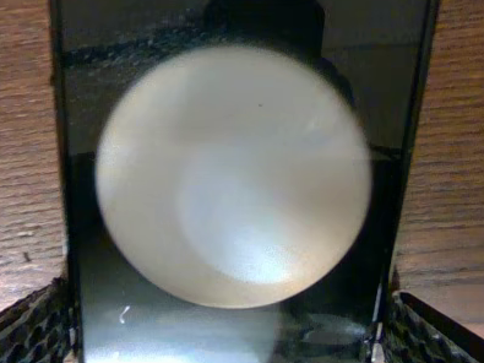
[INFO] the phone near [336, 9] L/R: right
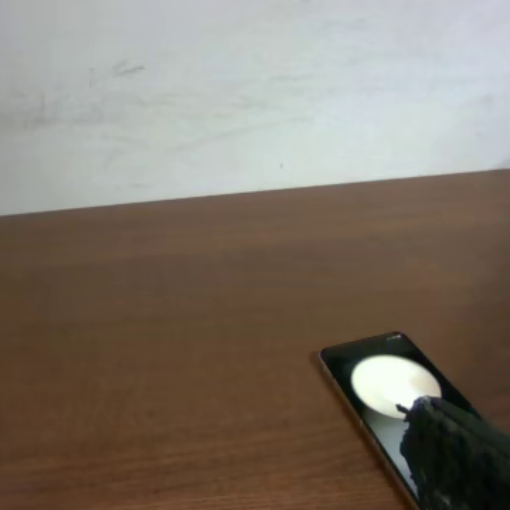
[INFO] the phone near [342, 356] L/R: right
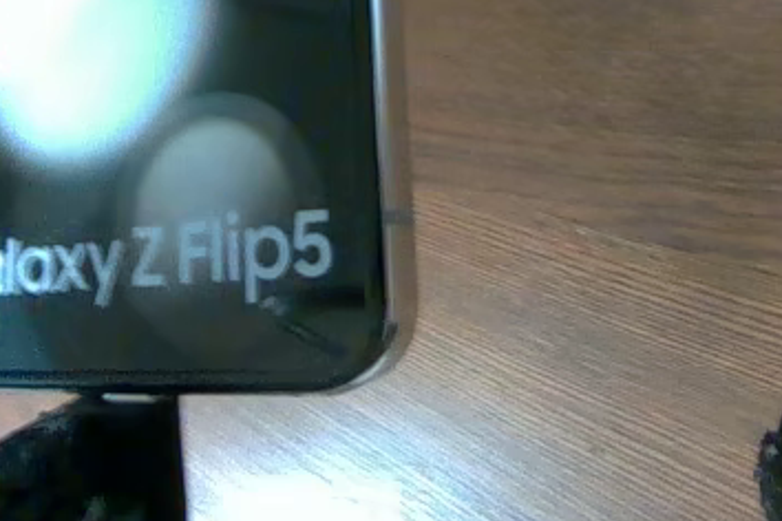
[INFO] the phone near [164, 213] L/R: left
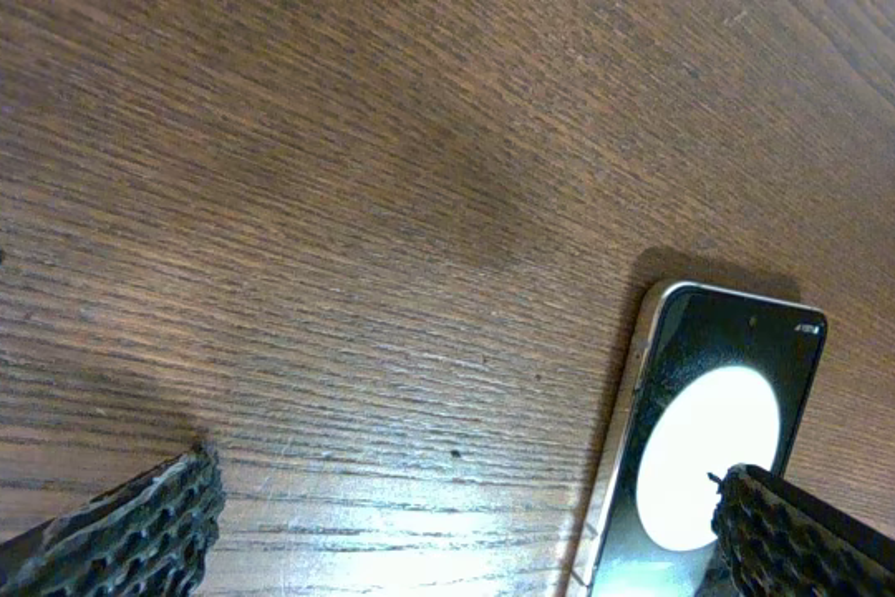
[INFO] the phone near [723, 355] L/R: right
